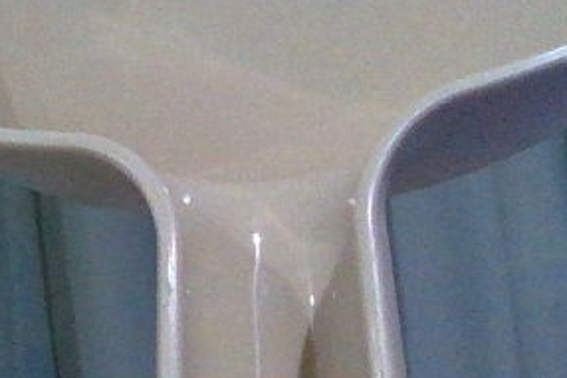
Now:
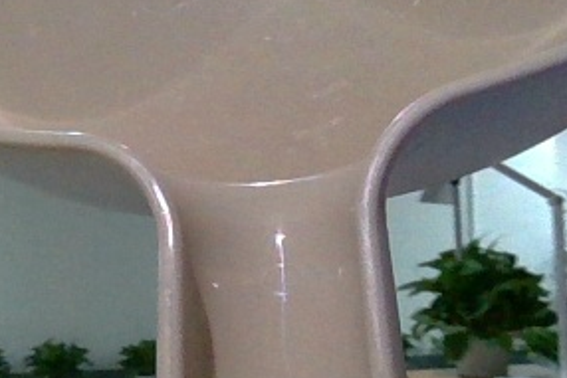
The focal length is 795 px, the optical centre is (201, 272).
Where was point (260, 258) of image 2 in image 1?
moved
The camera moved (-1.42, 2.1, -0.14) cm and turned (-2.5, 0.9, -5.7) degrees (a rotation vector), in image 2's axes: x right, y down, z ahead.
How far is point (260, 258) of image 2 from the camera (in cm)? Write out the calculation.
In image 1: it moved, so can't triangulate
Estimated depth ≈ 10.0 cm
